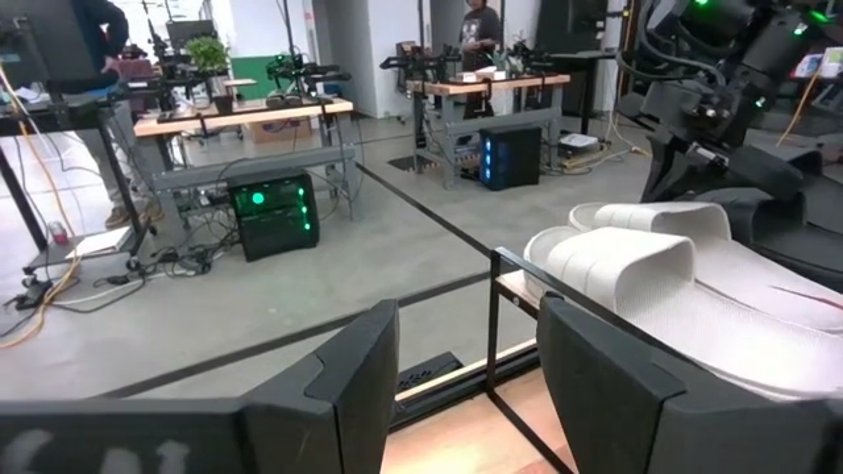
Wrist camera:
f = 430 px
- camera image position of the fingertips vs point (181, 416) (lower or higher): Higher.
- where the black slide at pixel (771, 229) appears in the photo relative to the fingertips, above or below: Above.
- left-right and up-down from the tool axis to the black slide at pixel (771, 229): 314 millimeters right, 70 millimeters down.
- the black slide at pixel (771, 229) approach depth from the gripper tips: 282 millimeters.
